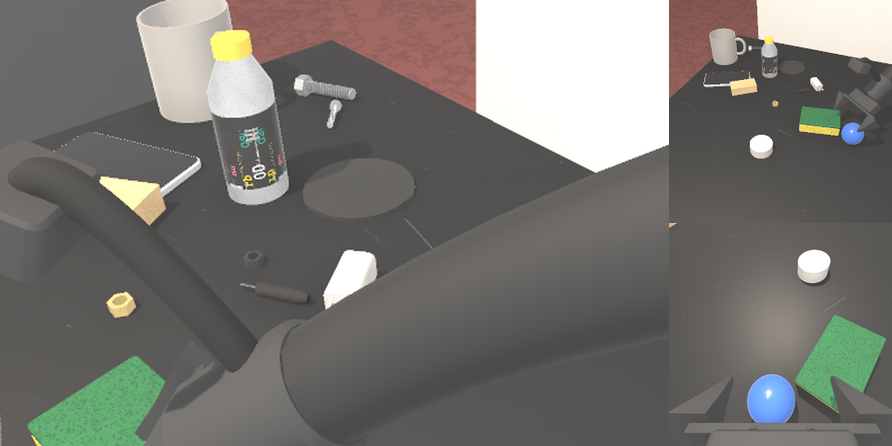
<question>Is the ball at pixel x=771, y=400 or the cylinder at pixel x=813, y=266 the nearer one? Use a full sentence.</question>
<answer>Between the ball at pixel x=771, y=400 and the cylinder at pixel x=813, y=266, the one closer to the camera is the ball.</answer>
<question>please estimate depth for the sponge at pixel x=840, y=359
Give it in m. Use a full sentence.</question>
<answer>From the viewpoint of this photo, the sponge at pixel x=840, y=359 is 0.166 meters away.</answer>
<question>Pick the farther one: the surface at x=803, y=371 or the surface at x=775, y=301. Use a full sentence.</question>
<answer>Comparing the surface at x=775, y=301 and the surface at x=803, y=371, the more distant object is the surface at x=775, y=301.</answer>
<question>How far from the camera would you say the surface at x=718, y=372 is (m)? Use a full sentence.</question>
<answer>The surface at x=718, y=372 appears at a camera distance of 0.210 meters.</answer>
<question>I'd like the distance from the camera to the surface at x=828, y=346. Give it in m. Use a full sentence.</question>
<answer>The surface at x=828, y=346 is at a depth of 0.174 meters.</answer>
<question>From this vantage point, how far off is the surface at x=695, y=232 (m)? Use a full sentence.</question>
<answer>Seen from the camera, the surface at x=695, y=232 lies at a depth of 0.363 meters.</answer>
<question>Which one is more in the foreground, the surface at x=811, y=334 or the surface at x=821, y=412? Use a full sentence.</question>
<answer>Measured from the camera, the closer of the surface at x=811, y=334 and the surface at x=821, y=412 is the surface at x=821, y=412.</answer>
